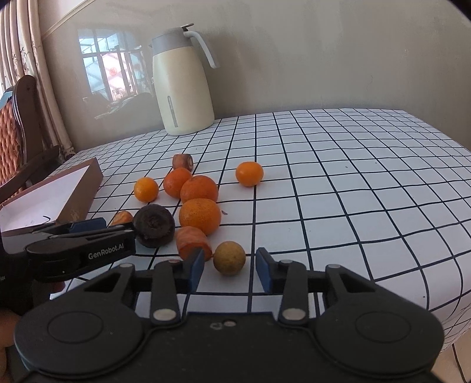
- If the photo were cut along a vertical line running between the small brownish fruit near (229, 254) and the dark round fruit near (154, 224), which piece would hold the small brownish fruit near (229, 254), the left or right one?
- right
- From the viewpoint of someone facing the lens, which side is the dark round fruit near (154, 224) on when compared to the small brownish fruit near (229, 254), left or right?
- right
